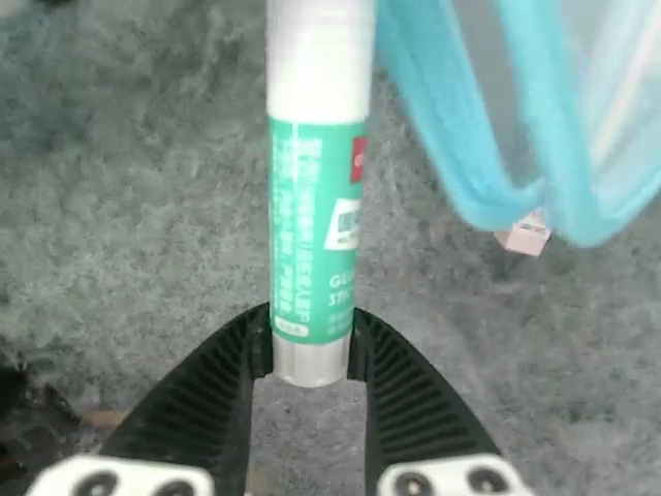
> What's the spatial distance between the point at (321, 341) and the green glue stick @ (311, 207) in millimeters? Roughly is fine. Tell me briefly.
35 millimeters or so.
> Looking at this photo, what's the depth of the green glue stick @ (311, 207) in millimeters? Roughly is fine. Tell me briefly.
It's 99 millimeters away.
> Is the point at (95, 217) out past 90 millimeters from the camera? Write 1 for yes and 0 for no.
1
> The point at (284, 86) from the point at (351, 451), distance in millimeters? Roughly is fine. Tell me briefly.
201 millimeters
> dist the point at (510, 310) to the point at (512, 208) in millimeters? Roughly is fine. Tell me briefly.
Just about 55 millimeters.
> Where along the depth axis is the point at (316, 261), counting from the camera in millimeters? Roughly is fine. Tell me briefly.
Estimated at 106 millimeters.
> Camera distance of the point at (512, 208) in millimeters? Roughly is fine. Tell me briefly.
I'd estimate 185 millimeters.
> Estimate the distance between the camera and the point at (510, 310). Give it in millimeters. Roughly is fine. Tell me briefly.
Depth: 215 millimeters.
